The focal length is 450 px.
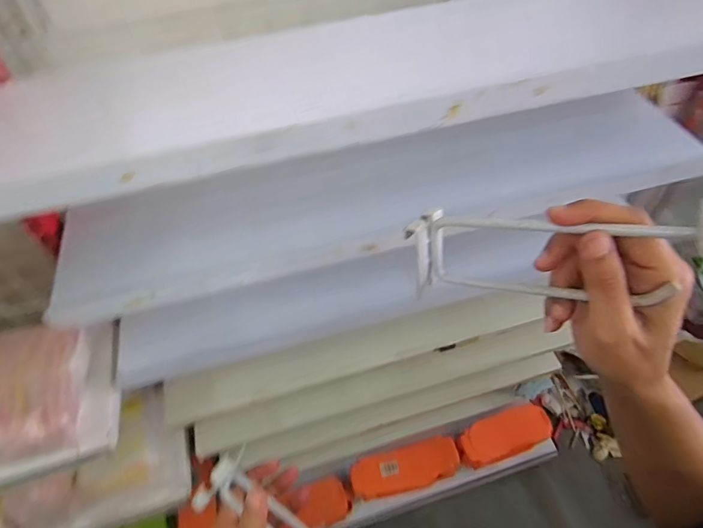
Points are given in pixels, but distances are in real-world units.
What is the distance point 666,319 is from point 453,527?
1369mm

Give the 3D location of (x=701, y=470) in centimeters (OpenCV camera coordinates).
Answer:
(25.0, 14.7, 31.8)

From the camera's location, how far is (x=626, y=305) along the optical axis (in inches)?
9.50

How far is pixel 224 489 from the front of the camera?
0.34 meters

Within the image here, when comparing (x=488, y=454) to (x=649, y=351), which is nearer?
(x=649, y=351)

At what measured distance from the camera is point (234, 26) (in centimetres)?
56.9

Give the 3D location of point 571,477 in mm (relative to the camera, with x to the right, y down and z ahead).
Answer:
(702, 681, 1422)

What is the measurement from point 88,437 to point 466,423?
3.343ft

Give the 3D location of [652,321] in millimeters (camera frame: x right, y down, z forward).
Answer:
(167, 32, 247)

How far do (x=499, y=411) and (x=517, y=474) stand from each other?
25.1 cm

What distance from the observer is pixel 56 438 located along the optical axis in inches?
22.67

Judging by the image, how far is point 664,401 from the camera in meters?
0.28

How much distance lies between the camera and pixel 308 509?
113.7 centimetres

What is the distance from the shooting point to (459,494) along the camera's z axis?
1.37 metres

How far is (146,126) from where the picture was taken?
1.884 ft

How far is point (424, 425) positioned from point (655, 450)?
41.05 inches

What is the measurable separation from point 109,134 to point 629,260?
1.891 ft

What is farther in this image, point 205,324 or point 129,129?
point 205,324

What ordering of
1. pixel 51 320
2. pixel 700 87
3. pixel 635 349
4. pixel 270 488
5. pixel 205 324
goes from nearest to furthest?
pixel 635 349 → pixel 270 488 → pixel 51 320 → pixel 205 324 → pixel 700 87

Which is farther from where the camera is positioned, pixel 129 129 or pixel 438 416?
pixel 438 416

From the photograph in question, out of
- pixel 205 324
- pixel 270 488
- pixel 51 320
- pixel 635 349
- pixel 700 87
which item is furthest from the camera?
pixel 700 87

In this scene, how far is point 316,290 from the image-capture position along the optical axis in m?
0.68

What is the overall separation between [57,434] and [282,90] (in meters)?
0.54
